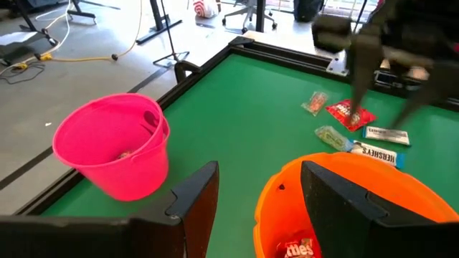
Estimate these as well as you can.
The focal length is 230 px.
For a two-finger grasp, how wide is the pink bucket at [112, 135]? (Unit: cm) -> 16.2
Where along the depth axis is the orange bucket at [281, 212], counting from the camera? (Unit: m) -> 0.267
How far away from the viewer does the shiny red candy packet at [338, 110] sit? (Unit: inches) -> 19.5
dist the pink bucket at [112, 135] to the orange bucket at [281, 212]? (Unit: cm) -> 29.8
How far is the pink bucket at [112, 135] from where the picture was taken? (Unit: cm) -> 38.8
